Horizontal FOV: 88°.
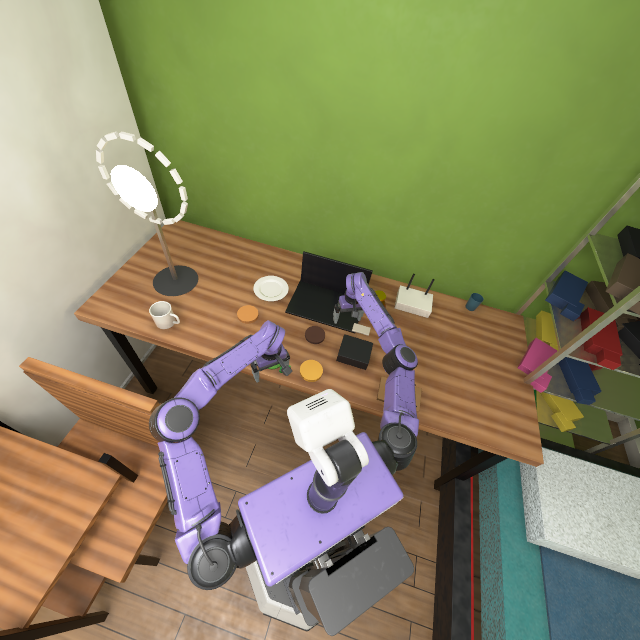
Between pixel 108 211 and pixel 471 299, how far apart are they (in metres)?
1.859

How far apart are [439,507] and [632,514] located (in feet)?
2.605

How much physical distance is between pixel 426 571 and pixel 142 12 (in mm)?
2847

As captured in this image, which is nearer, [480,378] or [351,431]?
[351,431]

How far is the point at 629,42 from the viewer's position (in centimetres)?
103.2

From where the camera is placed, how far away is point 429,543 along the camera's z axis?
1726 mm

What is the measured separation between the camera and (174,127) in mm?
1681

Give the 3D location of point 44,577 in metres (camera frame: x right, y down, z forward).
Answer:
(-0.872, 0.815, 1.036)

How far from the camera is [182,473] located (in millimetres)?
685

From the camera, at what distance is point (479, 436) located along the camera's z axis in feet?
4.363

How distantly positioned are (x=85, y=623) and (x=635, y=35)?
2808 mm

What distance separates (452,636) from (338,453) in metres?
1.425

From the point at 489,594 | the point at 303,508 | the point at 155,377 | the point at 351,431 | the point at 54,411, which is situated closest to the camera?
the point at 351,431

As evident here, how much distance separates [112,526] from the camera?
48.15 inches

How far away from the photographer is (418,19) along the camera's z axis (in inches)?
44.45

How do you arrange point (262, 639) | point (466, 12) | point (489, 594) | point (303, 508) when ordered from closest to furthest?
point (303, 508) → point (466, 12) → point (489, 594) → point (262, 639)

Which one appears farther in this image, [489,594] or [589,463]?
[589,463]

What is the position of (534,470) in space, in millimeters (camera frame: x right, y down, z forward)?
(953, 669, 1454)

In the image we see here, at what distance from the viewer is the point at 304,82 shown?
1.367 m

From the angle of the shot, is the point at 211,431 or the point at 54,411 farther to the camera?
the point at 211,431

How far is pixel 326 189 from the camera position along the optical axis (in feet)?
5.571

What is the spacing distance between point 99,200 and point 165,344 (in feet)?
2.410

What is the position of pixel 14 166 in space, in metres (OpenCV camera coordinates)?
(-1.054, -0.530, 1.129)
